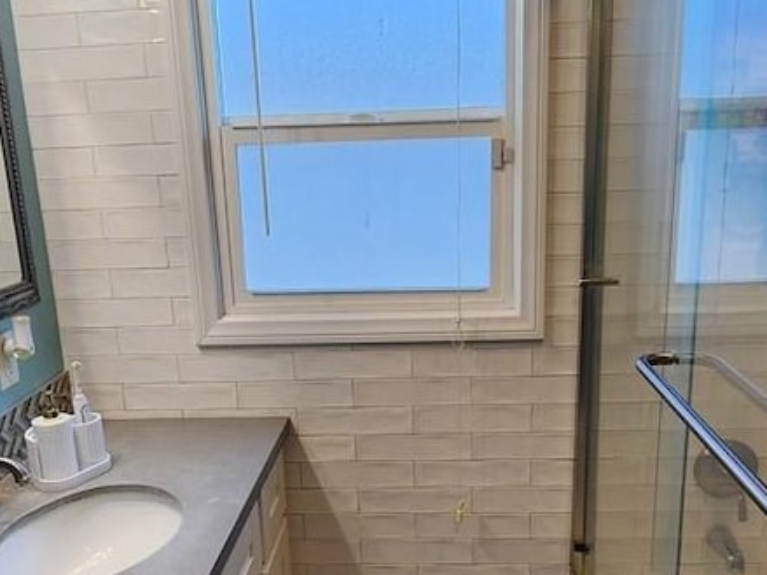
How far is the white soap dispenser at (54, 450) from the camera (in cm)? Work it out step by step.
Endpoints: (51, 417), (51, 487)
True size ≈ 14.9 cm
Size in pixels = 487 - 417 = 70 px
Focal length ≈ 800 px
Depth = focal length × true size / size in pixels = 800 × 14.9 / 70 = 170.3 cm
